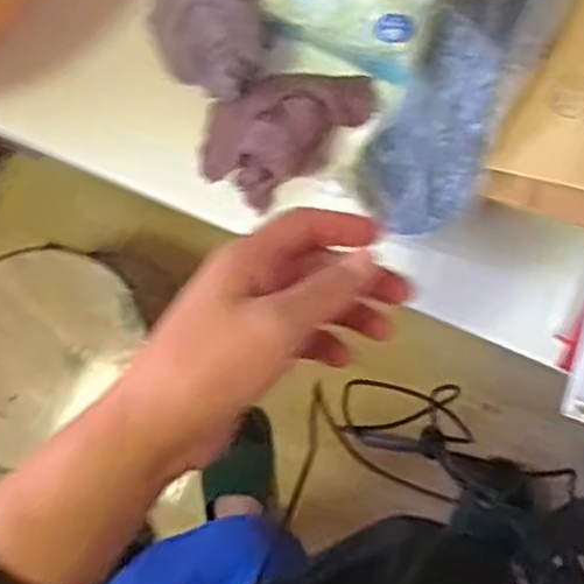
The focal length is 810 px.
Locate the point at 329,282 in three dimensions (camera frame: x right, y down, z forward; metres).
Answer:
(0.017, -0.006, 0.358)

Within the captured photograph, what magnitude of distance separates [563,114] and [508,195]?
0.070 meters

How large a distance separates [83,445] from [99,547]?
0.142 feet

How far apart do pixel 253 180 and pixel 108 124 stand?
0.183m

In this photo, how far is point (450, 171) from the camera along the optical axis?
566 millimetres

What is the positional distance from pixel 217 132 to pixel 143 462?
34.1 cm

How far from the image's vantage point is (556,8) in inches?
22.00

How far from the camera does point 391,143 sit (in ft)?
1.972

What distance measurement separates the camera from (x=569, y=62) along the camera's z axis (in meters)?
0.554

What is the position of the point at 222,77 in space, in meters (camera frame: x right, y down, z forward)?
(-0.052, -0.164, 0.604)

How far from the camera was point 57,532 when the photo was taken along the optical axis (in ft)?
1.109

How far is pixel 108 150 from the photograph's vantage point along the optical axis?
73.5 centimetres

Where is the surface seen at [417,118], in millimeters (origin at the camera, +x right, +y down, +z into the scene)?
(94, -130, 587)

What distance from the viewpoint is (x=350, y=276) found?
36.4 centimetres

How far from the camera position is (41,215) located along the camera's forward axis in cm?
153.9

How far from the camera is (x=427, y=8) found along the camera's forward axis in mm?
570

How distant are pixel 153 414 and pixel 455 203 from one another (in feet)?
1.021
